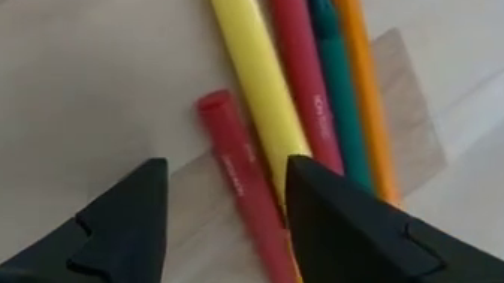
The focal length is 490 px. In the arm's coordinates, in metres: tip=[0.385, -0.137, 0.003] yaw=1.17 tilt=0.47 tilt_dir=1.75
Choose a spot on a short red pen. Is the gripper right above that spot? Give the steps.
Short red pen: pixel (228, 172)
Going straight down, the gripper lands at: (213, 172)
Gap right in the picture ≈ 0.003 m
Gap up in the picture ≈ 0.000 m
Picture right, in the arm's axes = (cos(yaw), sin(yaw)) = (cos(1.17), sin(1.17)) = (0.390, 0.921)
Picture up, in the arm's axes = (-sin(yaw), cos(yaw)) = (-0.921, 0.390)
Move = gap right × picture right + gap up × picture up = 0.003 × (0.390, 0.921) + 0.000 × (-0.921, 0.390) = (0.001, 0.003) m
Goal = tip + move = (0.385, -0.137) + (0.001, 0.003) = (0.386, -0.134) m
Distance to move = √(0.001² + 0.003²) = 0.003 m
Lined up (within 0.02 m)? 0.003 < 0.02, so yes
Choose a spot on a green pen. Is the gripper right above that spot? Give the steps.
Green pen: pixel (340, 77)
Going straight down, the gripper lands at: (213, 172)
Gap right in the picture ≈ 0.032 m
Gap up in the picture ≈ 0.022 m
Picture right, in the arm's axes = (cos(yaw), sin(yaw)) = (cos(1.17), sin(1.17)) = (0.390, 0.921)
Picture up, in the arm's axes = (-sin(yaw), cos(yaw)) = (-0.921, 0.390)
Move = gap right × picture right + gap up × picture up = 0.032 × (0.390, 0.921) + 0.022 × (-0.921, 0.390) = (-0.008, 0.038) m
Goal = tip + move = (0.385, -0.137) + (-0.008, 0.038) = (0.377, -0.099) m
Distance to move = √((-0.008)² + 0.038²) = 0.039 m
Lined up (within 0.02 m)? 0.039 ≥ 0.02, so no
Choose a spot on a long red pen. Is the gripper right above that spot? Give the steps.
Long red pen: pixel (280, 3)
Going straight down, the gripper lands at: (213, 172)
Gap right in the picture ≈ 0.016 m
Gap up in the picture ≈ 0.040 m
Picture right, in the arm's axes = (cos(yaw), sin(yaw)) = (cos(1.17), sin(1.17)) = (0.390, 0.921)
Picture up, in the arm's axes = (-sin(yaw), cos(yaw)) = (-0.921, 0.390)
Move = gap right × picture right + gap up × picture up = 0.016 × (0.390, 0.921) + 0.040 × (-0.921, 0.390) = (-0.031, 0.030) m
Goal = tip + move = (0.385, -0.137) + (-0.031, 0.030) = (0.354, -0.107) m
Distance to move = √((-0.031)² + 0.030²) = 0.043 m
Lined up (within 0.02 m)? 0.043 ≥ 0.02, so no
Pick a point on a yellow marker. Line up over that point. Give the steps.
Yellow marker: pixel (228, 17)
Going straight down, the gripper lands at: (213, 172)
Gap right in the picture ≈ 0.001 m
Gap up in the picture ≈ 0.037 m
Picture right, in the arm's axes = (cos(yaw), sin(yaw)) = (cos(1.17), sin(1.17)) = (0.390, 0.921)
Picture up, in the arm's axes = (-sin(yaw), cos(yaw)) = (-0.921, 0.390)
Move = gap right × picture right + gap up × picture up = 0.001 × (0.390, 0.921) + 0.037 × (-0.921, 0.390) = (-0.034, 0.015) m
Goal = tip + move = (0.385, -0.137) + (-0.034, 0.015) = (0.351, -0.122) m
Distance to move = √((-0.034)² + 0.015²) = 0.037 m
Already lined up (within 0.02 m)? 0.037 ≥ 0.02, so no
